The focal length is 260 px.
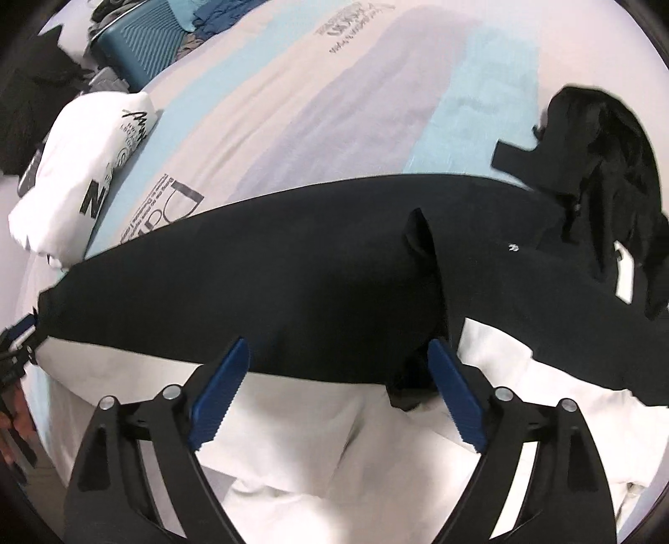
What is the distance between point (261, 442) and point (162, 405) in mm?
101

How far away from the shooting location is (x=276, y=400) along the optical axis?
0.508 ft

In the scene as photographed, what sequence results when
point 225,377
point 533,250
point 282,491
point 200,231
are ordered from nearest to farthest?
point 225,377, point 282,491, point 533,250, point 200,231

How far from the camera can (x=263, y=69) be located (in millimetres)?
309

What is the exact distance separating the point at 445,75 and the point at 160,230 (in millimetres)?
430

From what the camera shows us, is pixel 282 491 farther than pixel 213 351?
No

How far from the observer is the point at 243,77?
30.9 centimetres

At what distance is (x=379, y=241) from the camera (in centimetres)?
19.4

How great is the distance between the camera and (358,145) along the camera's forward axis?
242mm

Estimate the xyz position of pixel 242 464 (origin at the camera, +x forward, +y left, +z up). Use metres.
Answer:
(0.126, 0.064, -0.126)

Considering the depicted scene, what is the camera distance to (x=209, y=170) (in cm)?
25.0

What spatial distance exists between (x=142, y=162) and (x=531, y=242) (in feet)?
1.621

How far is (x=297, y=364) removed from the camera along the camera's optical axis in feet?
0.555

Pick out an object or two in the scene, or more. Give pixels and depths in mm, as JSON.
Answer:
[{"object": "striped bedspread", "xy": [335, 117], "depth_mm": 258}, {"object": "raised black pleat", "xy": [422, 251], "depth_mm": 186}, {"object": "white garment", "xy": [335, 440], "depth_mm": 141}, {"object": "black garment", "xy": [293, 289], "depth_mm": 189}]

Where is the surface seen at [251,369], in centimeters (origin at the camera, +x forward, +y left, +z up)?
(17.1, 6.5, -6.9)

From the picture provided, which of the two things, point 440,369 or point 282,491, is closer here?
point 440,369

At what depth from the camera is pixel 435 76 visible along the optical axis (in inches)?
10.80

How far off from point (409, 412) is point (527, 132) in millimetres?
355
